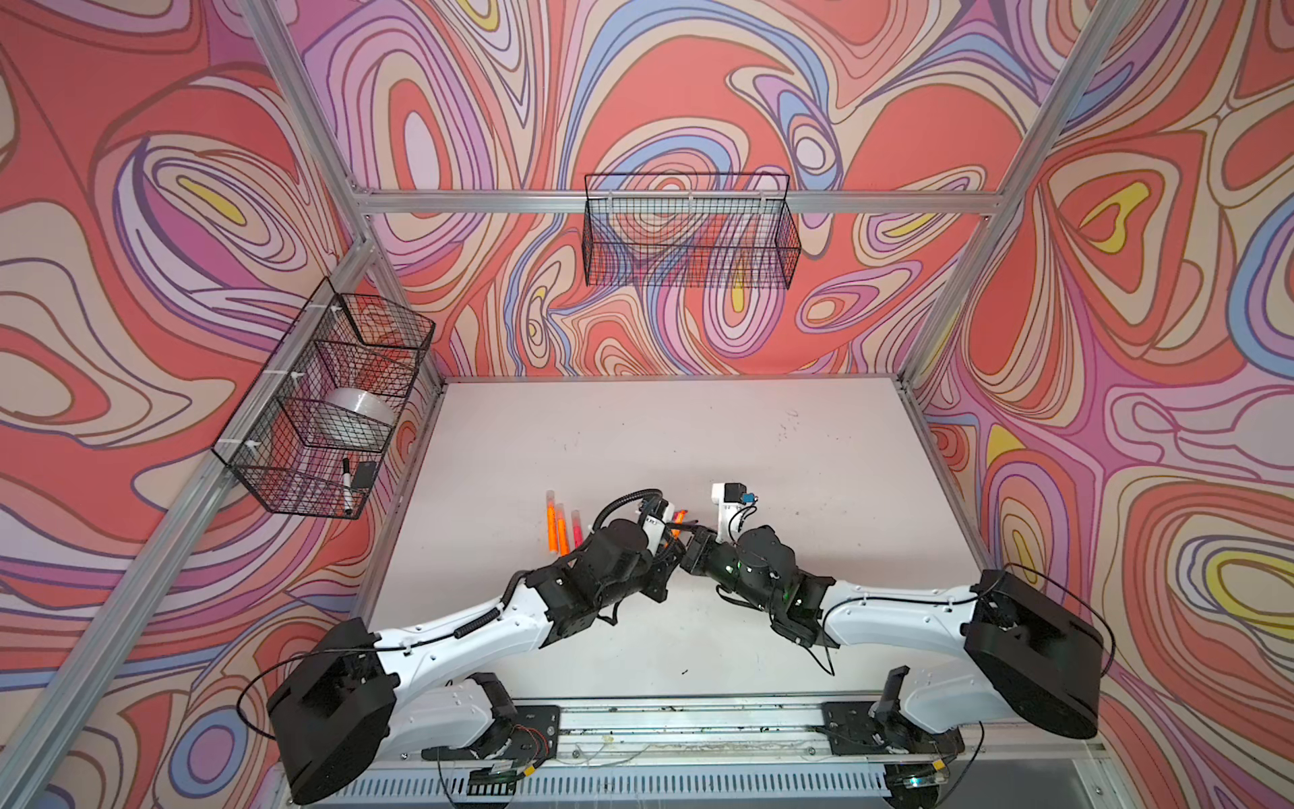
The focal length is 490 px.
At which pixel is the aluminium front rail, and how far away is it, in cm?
(730, 729), 75.9 cm
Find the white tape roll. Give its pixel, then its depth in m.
(361, 407), 0.745 m
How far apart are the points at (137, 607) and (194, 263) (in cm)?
39.8
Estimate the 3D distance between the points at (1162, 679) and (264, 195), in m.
1.412
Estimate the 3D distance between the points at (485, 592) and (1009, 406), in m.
0.966
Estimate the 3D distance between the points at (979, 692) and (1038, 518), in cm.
49.5
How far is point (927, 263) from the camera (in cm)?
106.2
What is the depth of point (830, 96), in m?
0.833
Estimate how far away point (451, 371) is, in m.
1.250
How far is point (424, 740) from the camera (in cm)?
54.9
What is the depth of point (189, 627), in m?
0.596
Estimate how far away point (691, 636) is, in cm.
85.2
